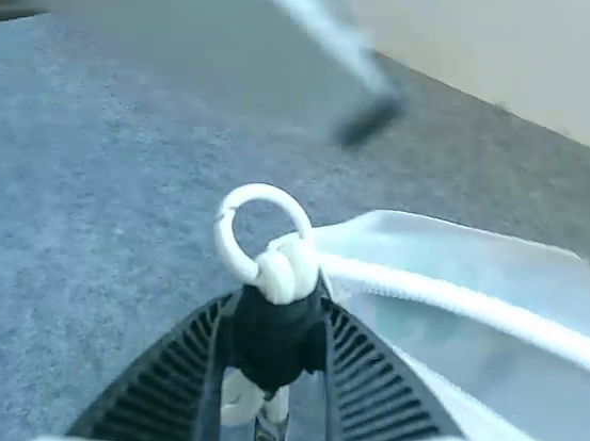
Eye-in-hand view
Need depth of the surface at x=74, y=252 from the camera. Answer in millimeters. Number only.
284

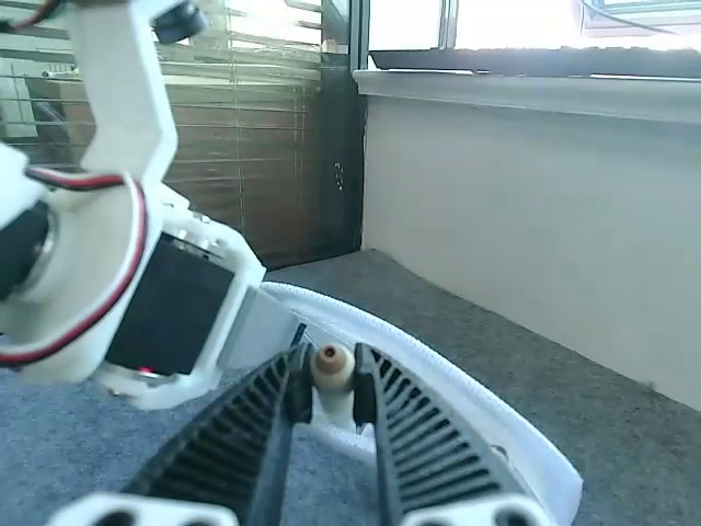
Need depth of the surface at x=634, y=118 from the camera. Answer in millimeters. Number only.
409

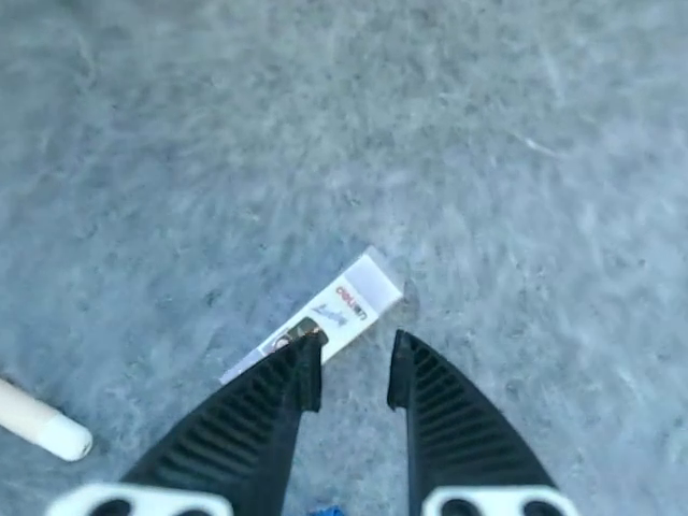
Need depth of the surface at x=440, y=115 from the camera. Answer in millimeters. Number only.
136

